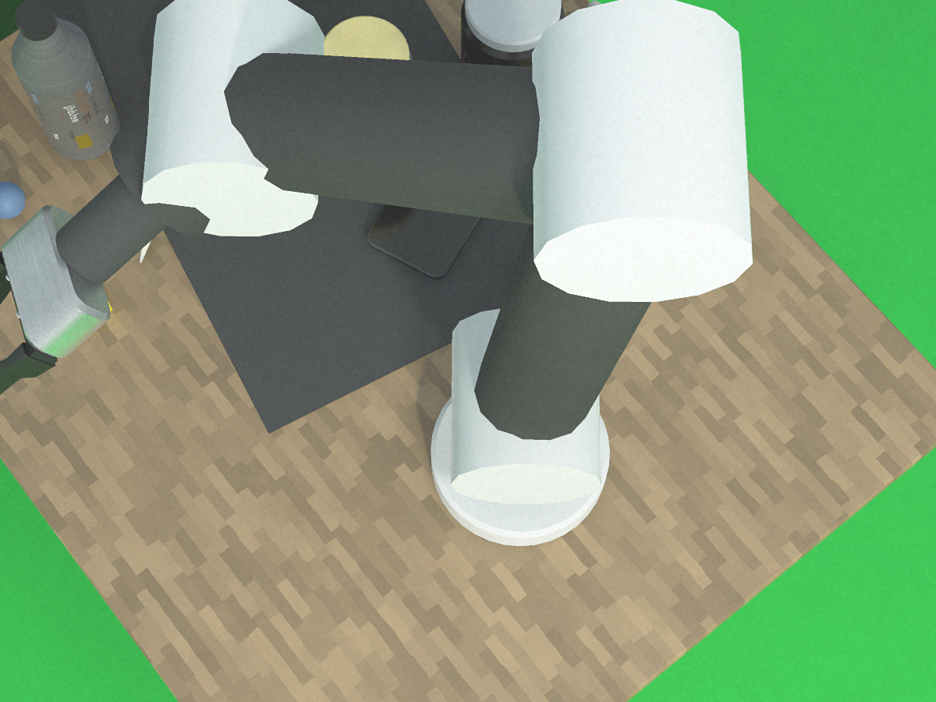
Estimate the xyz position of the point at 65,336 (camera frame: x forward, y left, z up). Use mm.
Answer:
(1107, 262, 9)

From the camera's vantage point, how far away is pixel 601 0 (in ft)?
8.239

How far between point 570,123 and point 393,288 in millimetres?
620

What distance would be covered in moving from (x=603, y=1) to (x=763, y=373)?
1214 mm

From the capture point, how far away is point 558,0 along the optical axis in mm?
1412

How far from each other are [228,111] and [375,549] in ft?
1.524

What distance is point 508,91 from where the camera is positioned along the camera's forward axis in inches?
34.95

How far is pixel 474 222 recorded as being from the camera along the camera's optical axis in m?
1.455

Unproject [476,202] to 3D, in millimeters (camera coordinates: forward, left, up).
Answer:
(914, -4, 80)

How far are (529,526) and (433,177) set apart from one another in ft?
1.586

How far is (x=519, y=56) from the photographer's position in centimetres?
141.5

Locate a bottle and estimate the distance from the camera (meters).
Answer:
(63, 83), 1.360 meters

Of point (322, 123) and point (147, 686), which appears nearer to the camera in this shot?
point (322, 123)

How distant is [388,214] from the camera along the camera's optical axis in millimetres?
1457

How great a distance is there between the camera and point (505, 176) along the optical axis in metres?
0.884

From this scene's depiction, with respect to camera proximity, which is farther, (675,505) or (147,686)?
(147,686)

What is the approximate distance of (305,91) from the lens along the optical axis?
0.983 m
